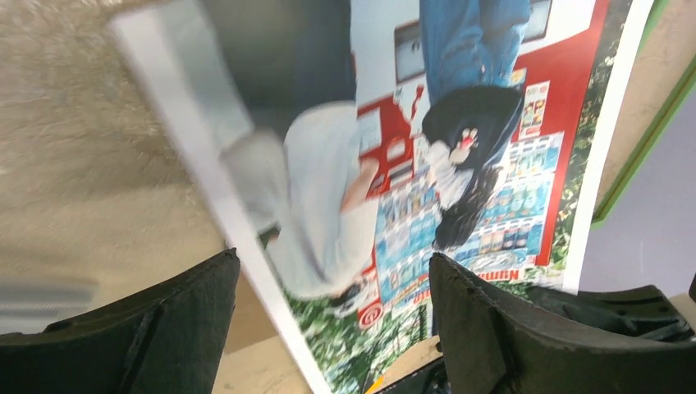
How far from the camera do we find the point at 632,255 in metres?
0.66

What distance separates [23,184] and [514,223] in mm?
344

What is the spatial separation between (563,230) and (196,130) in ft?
1.11

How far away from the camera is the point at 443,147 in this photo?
25.5 cm

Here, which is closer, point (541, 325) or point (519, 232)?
point (541, 325)

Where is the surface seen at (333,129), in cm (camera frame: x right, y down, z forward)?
(-1.1, -3.9, 19.5)

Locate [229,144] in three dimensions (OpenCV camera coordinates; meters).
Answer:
(-0.059, -0.026, 0.167)

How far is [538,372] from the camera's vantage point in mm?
62

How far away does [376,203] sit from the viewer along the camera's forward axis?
9.75 inches

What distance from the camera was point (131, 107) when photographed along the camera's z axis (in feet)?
0.45

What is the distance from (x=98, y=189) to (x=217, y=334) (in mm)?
80

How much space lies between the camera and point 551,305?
1.176 feet

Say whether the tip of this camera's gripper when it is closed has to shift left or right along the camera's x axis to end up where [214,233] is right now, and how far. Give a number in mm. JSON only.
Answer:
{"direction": "left", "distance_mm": 66}

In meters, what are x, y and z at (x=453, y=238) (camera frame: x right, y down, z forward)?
(0.093, 0.036, 0.329)

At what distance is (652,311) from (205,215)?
0.39 m

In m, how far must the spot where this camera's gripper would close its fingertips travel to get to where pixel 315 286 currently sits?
0.12

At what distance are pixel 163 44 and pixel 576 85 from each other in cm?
27.7

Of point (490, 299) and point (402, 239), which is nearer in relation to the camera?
point (490, 299)

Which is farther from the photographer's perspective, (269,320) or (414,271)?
(414,271)

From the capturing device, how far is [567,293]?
357mm

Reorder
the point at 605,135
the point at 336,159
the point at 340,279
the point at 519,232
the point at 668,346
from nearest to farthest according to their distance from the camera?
1. the point at 668,346
2. the point at 336,159
3. the point at 340,279
4. the point at 605,135
5. the point at 519,232

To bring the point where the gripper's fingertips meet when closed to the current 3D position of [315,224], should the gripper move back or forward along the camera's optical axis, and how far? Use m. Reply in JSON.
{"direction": "forward", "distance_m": 0.077}

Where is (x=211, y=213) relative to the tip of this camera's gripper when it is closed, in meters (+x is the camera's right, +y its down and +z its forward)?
(-0.065, -0.018, 0.031)

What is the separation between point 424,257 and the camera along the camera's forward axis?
32.5 centimetres

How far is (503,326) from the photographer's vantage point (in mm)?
77

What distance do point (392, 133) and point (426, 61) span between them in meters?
0.05

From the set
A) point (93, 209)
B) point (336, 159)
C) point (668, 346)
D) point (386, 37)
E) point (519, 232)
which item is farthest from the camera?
point (519, 232)
